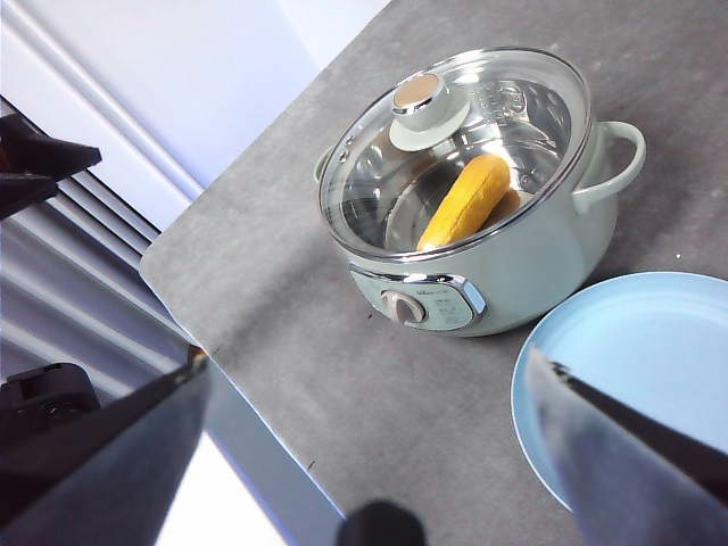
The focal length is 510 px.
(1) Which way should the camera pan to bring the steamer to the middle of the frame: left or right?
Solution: right
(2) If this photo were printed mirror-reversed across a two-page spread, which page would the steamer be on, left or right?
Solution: left
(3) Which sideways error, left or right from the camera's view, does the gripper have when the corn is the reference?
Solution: left
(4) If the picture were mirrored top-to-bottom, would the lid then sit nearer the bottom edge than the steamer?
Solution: yes
